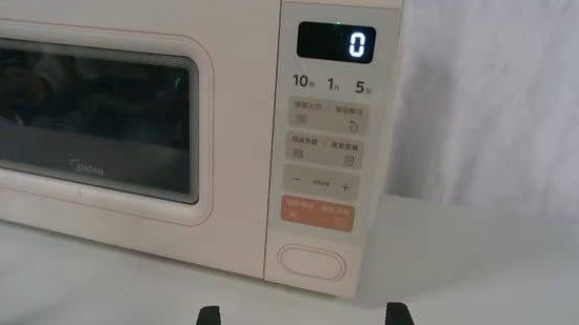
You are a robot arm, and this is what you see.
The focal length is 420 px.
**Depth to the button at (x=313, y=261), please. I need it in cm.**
Approximately 34.7 cm

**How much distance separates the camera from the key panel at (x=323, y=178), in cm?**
Approximately 31.4 cm

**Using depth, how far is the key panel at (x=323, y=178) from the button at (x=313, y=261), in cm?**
Approximately 7.7 cm

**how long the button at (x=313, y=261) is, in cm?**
Approximately 5.8 cm

